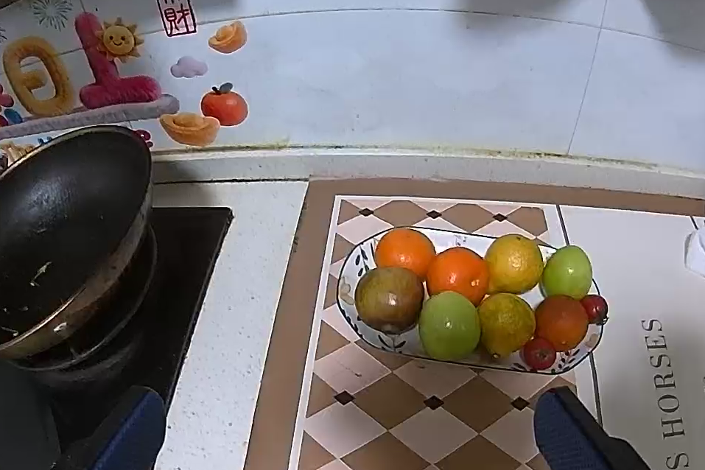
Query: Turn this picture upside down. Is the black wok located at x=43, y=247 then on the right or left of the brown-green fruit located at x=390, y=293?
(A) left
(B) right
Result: (B)
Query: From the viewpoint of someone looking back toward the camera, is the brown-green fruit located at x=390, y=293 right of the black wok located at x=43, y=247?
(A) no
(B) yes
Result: (A)
